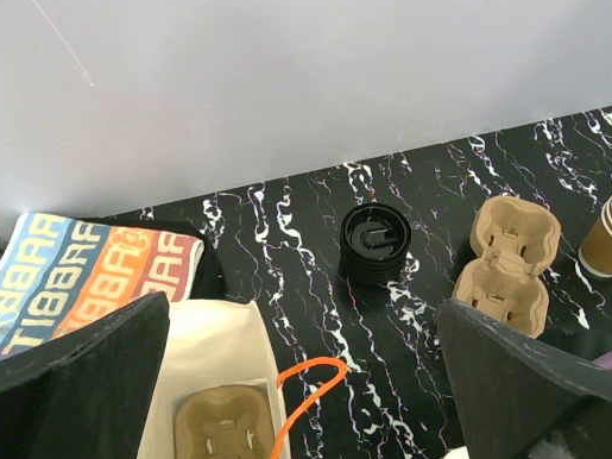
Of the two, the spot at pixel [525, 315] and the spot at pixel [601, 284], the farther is the spot at pixel [601, 284].
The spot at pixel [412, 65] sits 628 mm from the camera.
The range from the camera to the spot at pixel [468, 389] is 119 mm.
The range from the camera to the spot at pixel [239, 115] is 617 mm.
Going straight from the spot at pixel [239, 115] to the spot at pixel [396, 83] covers 221 mm.
